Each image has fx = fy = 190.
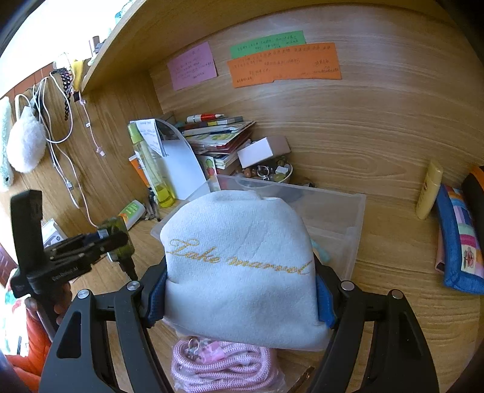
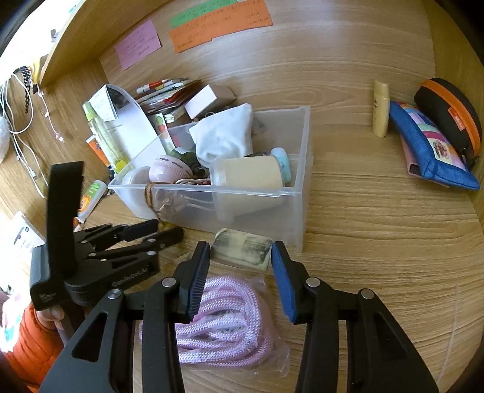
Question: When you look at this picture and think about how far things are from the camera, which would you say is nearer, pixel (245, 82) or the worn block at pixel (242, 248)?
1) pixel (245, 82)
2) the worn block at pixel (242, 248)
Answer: 2)

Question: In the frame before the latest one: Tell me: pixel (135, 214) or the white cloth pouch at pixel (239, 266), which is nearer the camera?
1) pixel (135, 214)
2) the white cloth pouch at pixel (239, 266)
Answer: 2)

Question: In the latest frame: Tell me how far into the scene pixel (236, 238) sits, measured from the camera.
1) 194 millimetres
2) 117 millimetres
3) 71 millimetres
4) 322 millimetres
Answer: 2)

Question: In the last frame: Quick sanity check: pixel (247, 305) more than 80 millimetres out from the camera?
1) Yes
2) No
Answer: 1)

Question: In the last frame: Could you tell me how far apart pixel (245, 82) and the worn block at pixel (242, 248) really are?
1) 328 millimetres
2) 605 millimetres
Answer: 1)

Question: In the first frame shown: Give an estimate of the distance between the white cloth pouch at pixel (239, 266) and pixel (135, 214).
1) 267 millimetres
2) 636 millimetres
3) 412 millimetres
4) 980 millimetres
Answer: 3)

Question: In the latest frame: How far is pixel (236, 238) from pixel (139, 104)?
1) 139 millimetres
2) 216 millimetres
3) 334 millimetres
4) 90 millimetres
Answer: 3)

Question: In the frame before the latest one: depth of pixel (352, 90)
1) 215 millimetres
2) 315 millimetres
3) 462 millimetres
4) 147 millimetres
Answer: 1)

